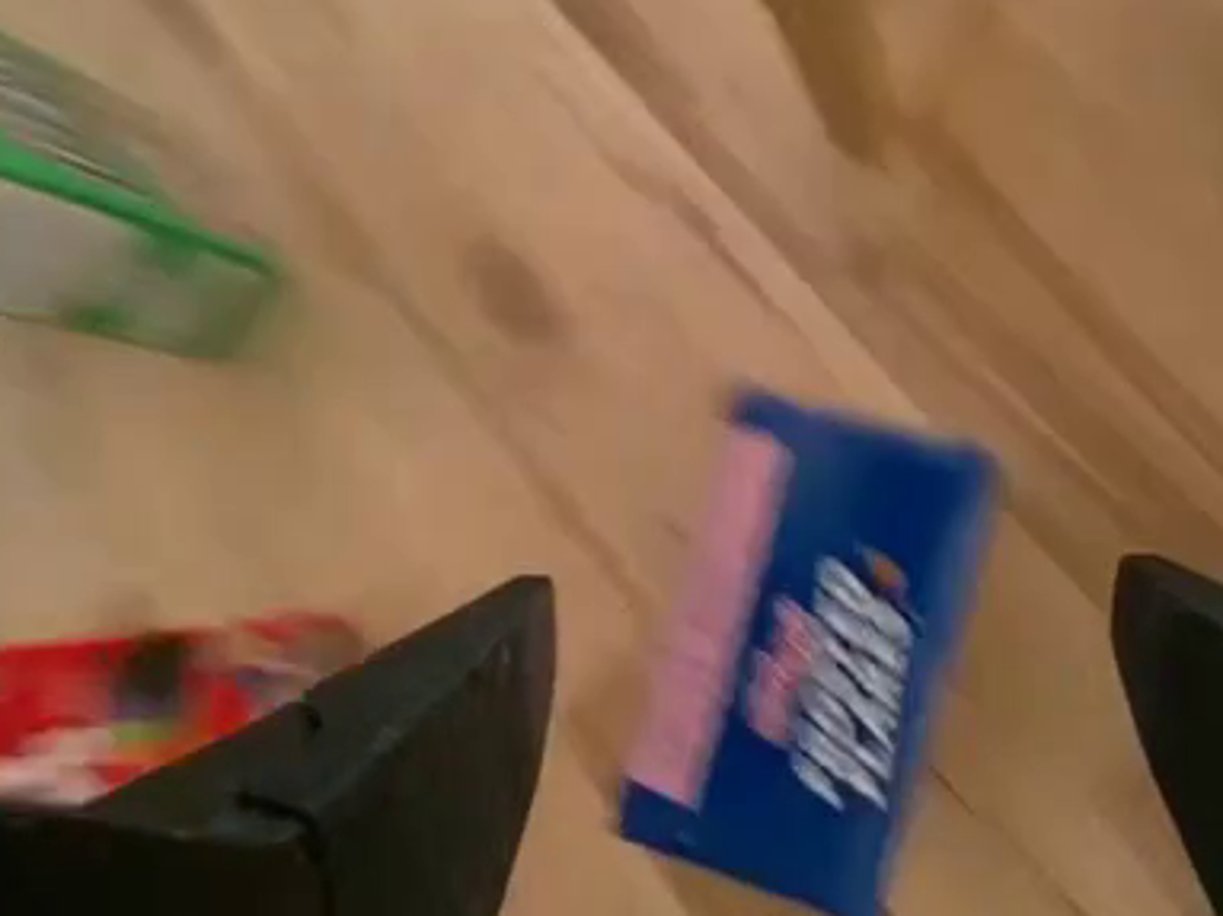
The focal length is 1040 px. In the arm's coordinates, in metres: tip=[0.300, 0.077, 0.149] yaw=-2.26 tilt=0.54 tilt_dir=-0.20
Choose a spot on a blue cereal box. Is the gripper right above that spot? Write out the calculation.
Blue cereal box: at (812, 655)
Going straight down, the gripper lands at: (914, 574)
Error right in the picture: about -0.018 m
Error up in the picture: about -0.013 m
Picture right, in the arm's axes = (cos(yaw), sin(yaw)) = (cos(-2.26), sin(-2.26)) = (-0.636, -0.772)
Picture up, in the arm's axes = (-sin(yaw), cos(yaw)) = (0.772, -0.636)
Move = error right * picture right + error up * picture up = -0.018 * (-0.636, -0.772) + (-0.013) * (0.772, -0.636) = (0.001, 0.022) m
Goal = tip + move = (0.300, 0.077) + (0.001, 0.022) = (0.301, 0.099) m
Length of the move = sqrt(0.001^2 + 0.022^2) = 0.022 m
Lined up (within 0.02 m)? 0.022 >= 0.02, so no
